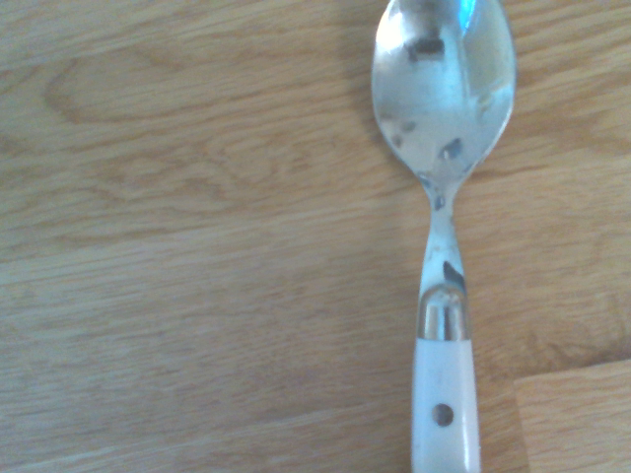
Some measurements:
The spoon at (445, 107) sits 6 inches from the camera.
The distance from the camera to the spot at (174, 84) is 6 inches.
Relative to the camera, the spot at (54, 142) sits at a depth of 6 inches.
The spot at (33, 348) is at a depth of 6 inches.
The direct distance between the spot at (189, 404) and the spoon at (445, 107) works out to 4 inches.
